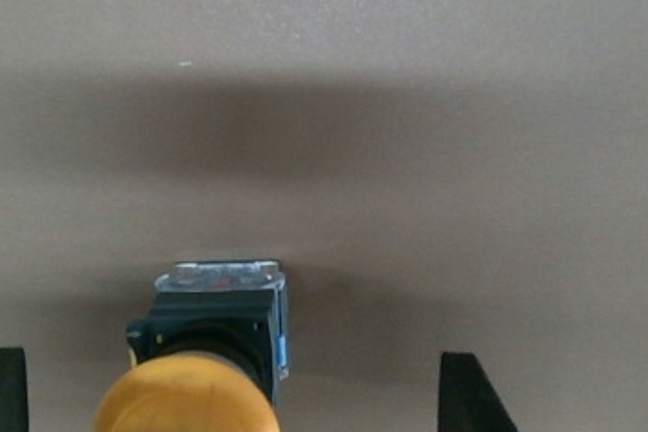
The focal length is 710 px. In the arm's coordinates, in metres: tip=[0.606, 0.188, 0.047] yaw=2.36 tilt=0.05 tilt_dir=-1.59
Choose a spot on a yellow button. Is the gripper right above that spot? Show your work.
Yellow button: pixel (186, 431)
Spot straight below the gripper: (239, 371)
Error right in the image ≈ -0.008 m
Error up in the image ≈ 0.000 m
Image right, in the arm's axes = (cos(yaw), sin(yaw)) = (cos(2.36), sin(2.36)) = (-0.710, 0.704)
Image up, in the arm's axes = (-sin(yaw), cos(yaw)) = (-0.704, -0.710)
Move = error right · image right + error up · image up = -0.008 · (-0.710, 0.704) + 0.000 · (-0.704, -0.710) = (0.006, -0.006) m
Target = tip + move = (0.606, 0.188) + (0.006, -0.006) = (0.612, 0.182) m
Distance to move = √(0.006² + (-0.006)²) = 0.008 m
Lined up (within 0.02 m)? 0.008 < 0.02, so yes
